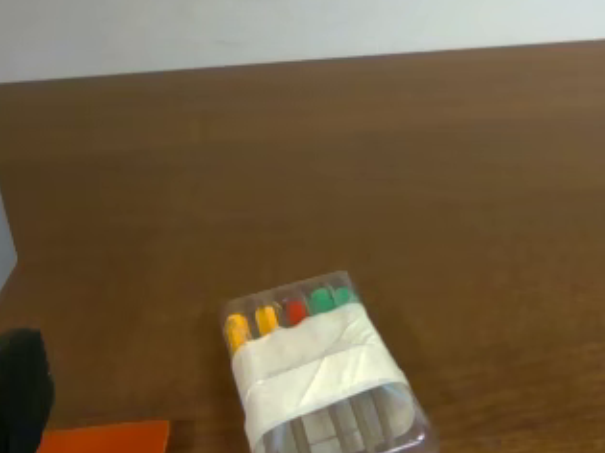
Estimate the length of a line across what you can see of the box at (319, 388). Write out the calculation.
True size: about 6.3 cm
Edges: (245, 408), (397, 368)
Apparent size = sqrt((397 - 245)^2 + (408 - 368)^2) = 157 px
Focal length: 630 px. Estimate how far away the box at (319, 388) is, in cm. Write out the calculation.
Depth = focal length * true size / apparent size = 630 * 6.3 / 157 = 25.3 cm
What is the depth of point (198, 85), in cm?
58.1
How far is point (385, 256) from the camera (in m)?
0.366
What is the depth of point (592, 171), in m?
0.437
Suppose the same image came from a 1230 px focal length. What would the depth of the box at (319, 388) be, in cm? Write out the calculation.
Depth = focal length * true size / apparent size = 1230 * 6.3 / 157 = 49.4 cm
